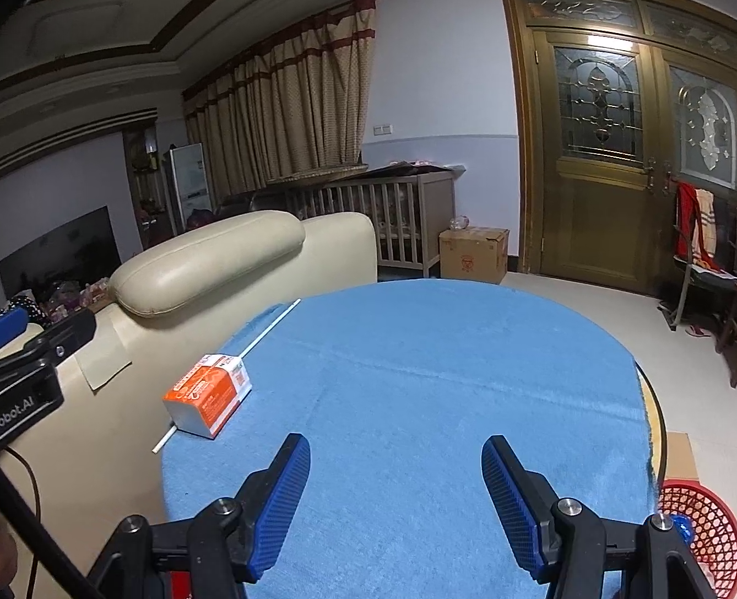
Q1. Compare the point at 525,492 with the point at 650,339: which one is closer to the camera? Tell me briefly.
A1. The point at 525,492 is closer to the camera.

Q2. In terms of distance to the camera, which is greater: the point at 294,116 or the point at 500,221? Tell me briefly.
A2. The point at 294,116, I'd say.

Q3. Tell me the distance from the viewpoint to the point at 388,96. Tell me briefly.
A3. Depth: 2.58 meters.

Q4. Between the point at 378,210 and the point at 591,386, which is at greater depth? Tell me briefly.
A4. The point at 378,210 is further away.

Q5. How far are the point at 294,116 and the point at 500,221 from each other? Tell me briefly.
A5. I get 2.22 meters.

